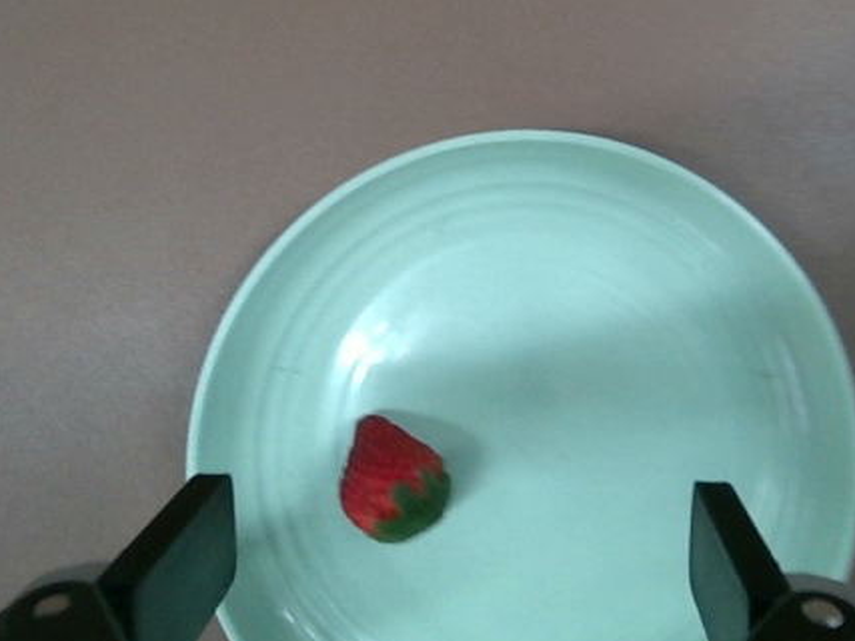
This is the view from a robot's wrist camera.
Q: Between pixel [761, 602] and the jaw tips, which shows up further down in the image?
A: Pixel [761, 602]
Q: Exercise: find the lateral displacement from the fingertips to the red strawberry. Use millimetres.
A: Left by 24 mm
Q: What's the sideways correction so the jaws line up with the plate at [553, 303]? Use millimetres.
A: Right by 23 mm
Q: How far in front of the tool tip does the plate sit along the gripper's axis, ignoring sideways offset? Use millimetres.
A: 88 mm
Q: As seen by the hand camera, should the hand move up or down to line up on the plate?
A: Up
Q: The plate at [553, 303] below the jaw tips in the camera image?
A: No
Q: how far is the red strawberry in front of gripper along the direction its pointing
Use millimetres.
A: 53 mm
